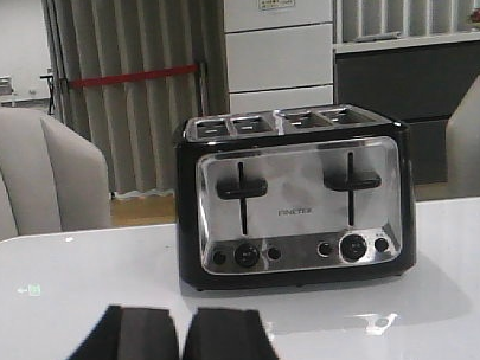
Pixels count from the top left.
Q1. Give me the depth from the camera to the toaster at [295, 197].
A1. Around 62 centimetres.

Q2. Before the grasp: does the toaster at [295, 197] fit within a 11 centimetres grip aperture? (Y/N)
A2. N.

